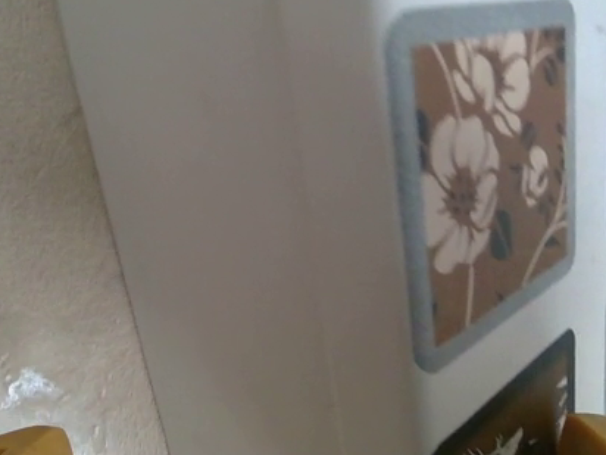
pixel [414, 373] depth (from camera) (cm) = 6.5
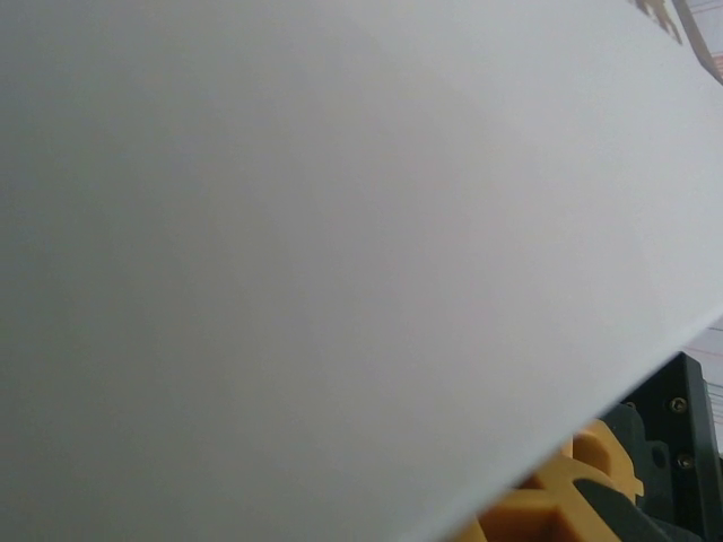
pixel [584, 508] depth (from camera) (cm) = 5.4
